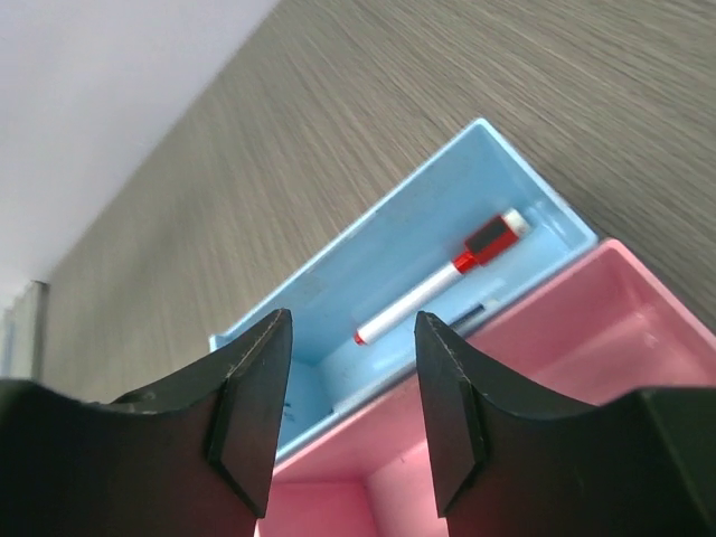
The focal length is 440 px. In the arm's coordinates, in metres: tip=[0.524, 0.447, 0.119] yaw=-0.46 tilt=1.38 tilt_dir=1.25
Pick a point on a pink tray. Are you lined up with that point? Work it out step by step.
Pink tray: pixel (593, 336)
Going straight down, the gripper lands at: (458, 374)
Error right in the image ≈ 0.064 m
Error up in the image ≈ 0.005 m
Image right, in the arm's axes = (cos(yaw), sin(yaw)) = (cos(-0.46), sin(-0.46)) = (0.896, -0.444)
Image up, in the arm's axes = (-sin(yaw), cos(yaw)) = (0.444, 0.896)
Move = error right × image right + error up × image up = 0.064 × (0.896, -0.444) + 0.005 × (0.444, 0.896) = (0.060, -0.024) m
Goal = tip + move = (0.524, 0.447) + (0.060, -0.024) = (0.584, 0.423) m
Distance to move = √(0.060² + (-0.024)²) = 0.065 m
Lined up (within 0.02 m)? 0.065 ≥ 0.02, so no
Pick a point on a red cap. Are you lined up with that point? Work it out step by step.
Red cap: pixel (491, 239)
Going straight down, the gripper lands at: (458, 374)
Error right in the image ≈ 0.031 m
Error up in the image ≈ 0.058 m
Image right, in the arm's axes = (cos(yaw), sin(yaw)) = (cos(-0.46), sin(-0.46)) = (0.896, -0.444)
Image up, in the arm's axes = (-sin(yaw), cos(yaw)) = (0.444, 0.896)
Move = error right × image right + error up × image up = 0.031 × (0.896, -0.444) + 0.058 × (0.444, 0.896) = (0.054, 0.038) m
Goal = tip + move = (0.524, 0.447) + (0.054, 0.038) = (0.578, 0.485) m
Distance to move = √(0.054² + 0.038²) = 0.066 m
Lined up (within 0.02 m)? 0.066 ≥ 0.02, so no
